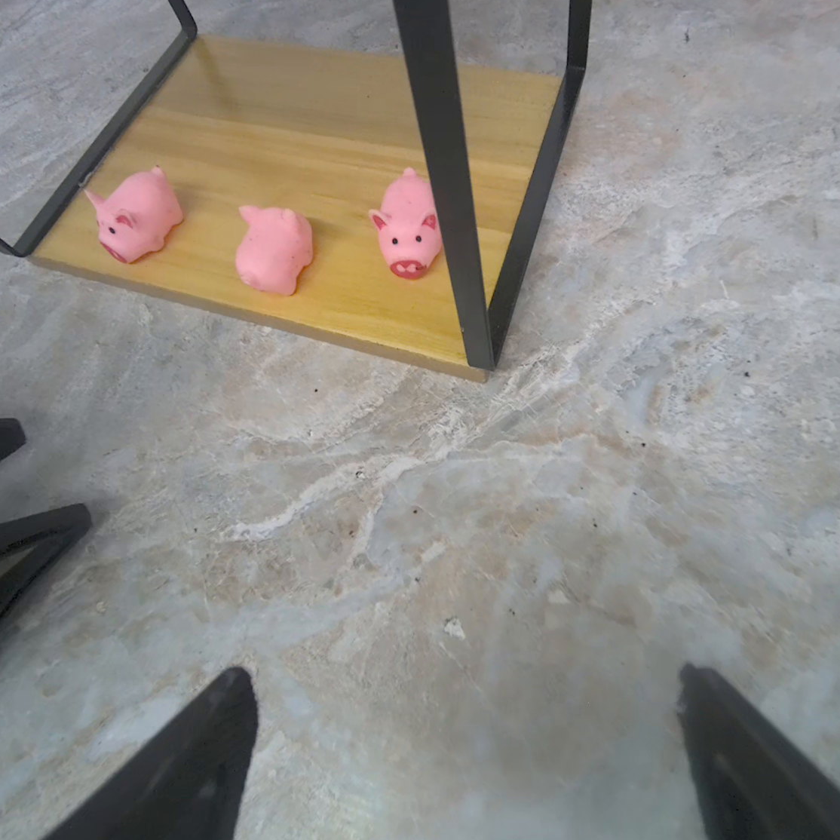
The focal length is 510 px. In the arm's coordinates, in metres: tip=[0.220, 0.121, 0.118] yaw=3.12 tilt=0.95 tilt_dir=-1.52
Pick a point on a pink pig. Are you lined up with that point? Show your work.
Pink pig: pixel (409, 234)
Spot straight below the gripper: (493, 690)
Offset right in the picture ≈ -0.032 m
Offset up in the picture ≈ 0.179 m
Picture right, in the arm's axes = (cos(yaw), sin(yaw)) = (cos(3.12), sin(3.12)) = (-1.000, 0.022)
Picture up, in the arm's axes = (-sin(yaw), cos(yaw)) = (-0.022, -1.000)
Move = offset right × picture right + offset up × picture up = -0.032 × (-1.000, 0.022) + 0.179 × (-0.022, -1.000) = (0.028, -0.180) m
Target = tip + move = (0.220, 0.121) + (0.028, -0.180) = (0.248, -0.059) m
Length of the move = √(0.028² + (-0.180)²) = 0.182 m
Lined up (within 0.02 m)? 0.182 ≥ 0.02, so no
